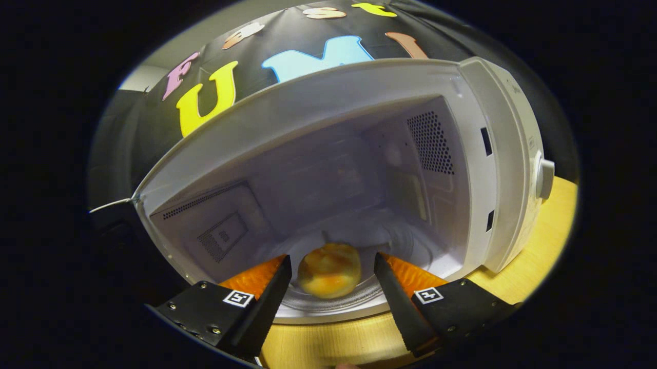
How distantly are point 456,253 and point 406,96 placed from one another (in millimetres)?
168

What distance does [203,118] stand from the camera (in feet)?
1.27

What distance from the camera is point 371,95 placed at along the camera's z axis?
2.80 inches

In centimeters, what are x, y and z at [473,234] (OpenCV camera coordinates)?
(12.2, 4.3, 10.3)

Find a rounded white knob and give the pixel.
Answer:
[544,179]

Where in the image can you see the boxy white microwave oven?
(329, 168)

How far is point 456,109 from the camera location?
0.241 feet

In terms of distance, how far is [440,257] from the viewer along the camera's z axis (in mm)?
142

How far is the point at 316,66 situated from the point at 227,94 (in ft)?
1.00

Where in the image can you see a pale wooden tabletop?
(534,255)

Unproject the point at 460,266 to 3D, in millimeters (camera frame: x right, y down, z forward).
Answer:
(128, 87, 115)

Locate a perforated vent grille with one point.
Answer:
(431,143)

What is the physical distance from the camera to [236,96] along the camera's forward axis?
1.237 feet

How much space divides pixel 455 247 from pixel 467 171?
0.307ft

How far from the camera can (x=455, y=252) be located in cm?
12.8

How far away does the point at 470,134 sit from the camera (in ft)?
0.25

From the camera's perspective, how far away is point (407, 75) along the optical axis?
2.59 inches
